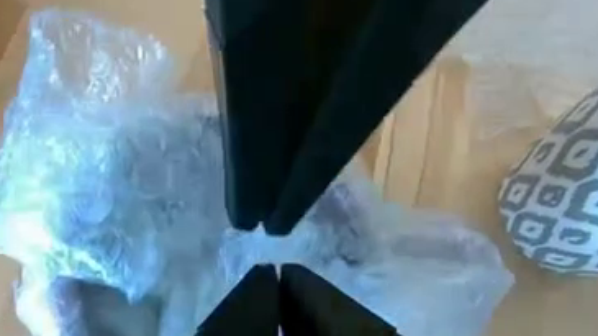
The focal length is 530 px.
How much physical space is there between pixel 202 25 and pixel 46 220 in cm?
15.2

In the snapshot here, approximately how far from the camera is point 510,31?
1.016 feet

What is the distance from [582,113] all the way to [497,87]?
8.2cm

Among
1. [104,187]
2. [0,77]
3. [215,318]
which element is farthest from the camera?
[0,77]

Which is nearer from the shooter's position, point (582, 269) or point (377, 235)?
point (377, 235)

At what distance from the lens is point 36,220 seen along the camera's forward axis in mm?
128

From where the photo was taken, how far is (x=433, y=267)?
0.153m

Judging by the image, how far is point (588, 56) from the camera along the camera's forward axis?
31.9 centimetres

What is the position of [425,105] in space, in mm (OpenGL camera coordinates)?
(61, 31, -275)

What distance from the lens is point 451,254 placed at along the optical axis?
0.156 metres

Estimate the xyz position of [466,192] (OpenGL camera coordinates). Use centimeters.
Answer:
(7.8, -1.2, -26.3)

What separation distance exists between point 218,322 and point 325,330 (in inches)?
0.60

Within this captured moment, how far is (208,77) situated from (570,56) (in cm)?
20.4

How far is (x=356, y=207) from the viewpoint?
154mm

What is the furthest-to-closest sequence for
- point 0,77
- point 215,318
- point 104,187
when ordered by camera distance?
point 0,77, point 104,187, point 215,318

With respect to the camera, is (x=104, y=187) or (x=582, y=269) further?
(x=582, y=269)

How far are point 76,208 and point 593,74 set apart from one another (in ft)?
0.957

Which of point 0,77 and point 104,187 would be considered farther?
point 0,77

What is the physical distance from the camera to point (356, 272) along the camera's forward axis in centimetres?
14.7

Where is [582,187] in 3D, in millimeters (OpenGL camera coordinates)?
(102, -7, -206)

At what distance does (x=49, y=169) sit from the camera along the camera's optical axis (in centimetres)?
13.0

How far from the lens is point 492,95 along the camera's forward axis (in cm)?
28.9

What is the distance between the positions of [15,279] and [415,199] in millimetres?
176
